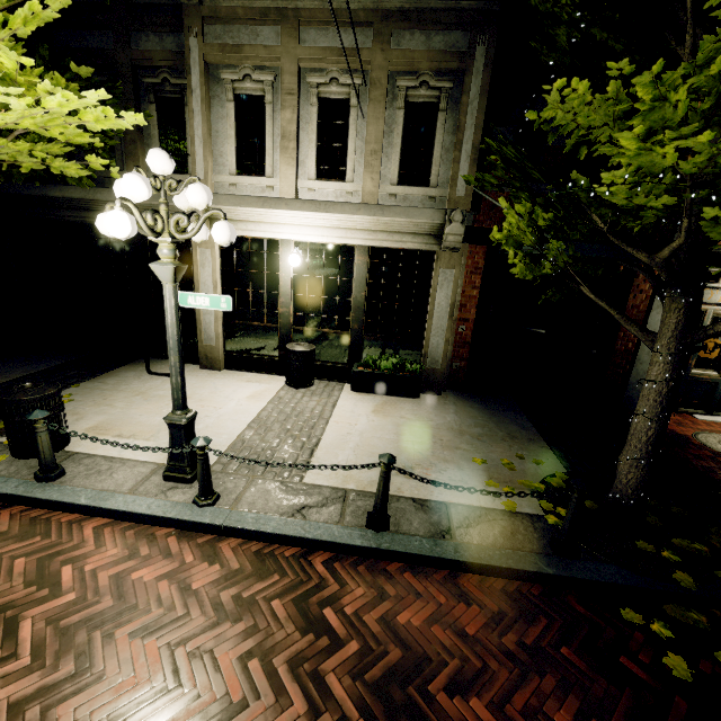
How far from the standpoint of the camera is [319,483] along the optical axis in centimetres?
464

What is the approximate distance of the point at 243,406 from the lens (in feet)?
21.8

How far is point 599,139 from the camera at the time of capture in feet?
10.4

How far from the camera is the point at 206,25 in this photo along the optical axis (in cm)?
641

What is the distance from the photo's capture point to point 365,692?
262 centimetres

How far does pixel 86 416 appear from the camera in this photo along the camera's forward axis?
230 inches

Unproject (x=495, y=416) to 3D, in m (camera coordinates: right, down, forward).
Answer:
(2.63, 1.09, 7.04)

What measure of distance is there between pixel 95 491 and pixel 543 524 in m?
5.23

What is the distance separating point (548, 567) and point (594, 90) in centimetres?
540

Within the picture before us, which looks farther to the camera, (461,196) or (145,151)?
(145,151)

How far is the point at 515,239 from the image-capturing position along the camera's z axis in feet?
16.1

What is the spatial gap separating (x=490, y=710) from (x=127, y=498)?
4.00 m

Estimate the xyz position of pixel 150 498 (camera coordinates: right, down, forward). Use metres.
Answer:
(-2.41, 1.58, 4.13)

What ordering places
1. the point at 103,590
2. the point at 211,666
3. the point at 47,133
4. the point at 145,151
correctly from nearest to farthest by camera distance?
the point at 211,666 < the point at 103,590 < the point at 47,133 < the point at 145,151

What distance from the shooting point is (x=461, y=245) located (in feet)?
22.0

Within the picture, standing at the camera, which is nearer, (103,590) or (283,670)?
(283,670)

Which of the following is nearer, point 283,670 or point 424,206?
point 283,670

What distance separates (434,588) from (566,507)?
2.17 meters

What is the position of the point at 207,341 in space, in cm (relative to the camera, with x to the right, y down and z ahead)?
(-345, -42, 816)

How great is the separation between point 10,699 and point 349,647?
232 cm

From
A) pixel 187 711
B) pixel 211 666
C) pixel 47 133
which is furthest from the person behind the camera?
pixel 47 133

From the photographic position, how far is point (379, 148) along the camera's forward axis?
21.7 feet

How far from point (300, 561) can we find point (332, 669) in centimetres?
104
